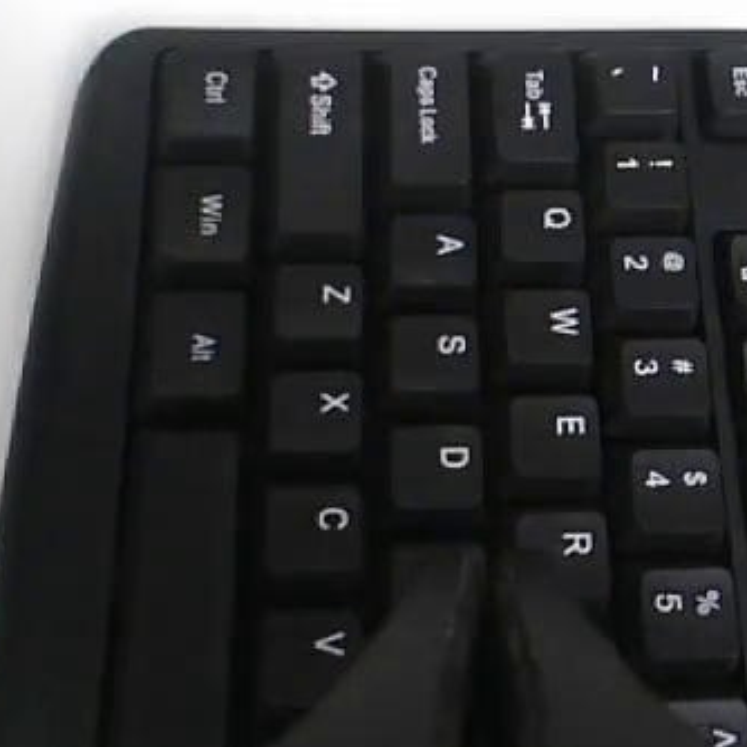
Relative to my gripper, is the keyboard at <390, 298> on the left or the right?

Left

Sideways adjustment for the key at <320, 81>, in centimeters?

Left: 2.7 centimeters

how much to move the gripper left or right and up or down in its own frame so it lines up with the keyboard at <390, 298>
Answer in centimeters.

Left: 1.4 centimeters, up: 2.1 centimeters

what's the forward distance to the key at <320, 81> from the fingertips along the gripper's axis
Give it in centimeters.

~10.2 centimeters

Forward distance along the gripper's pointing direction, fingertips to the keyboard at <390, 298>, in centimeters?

~7.7 centimeters

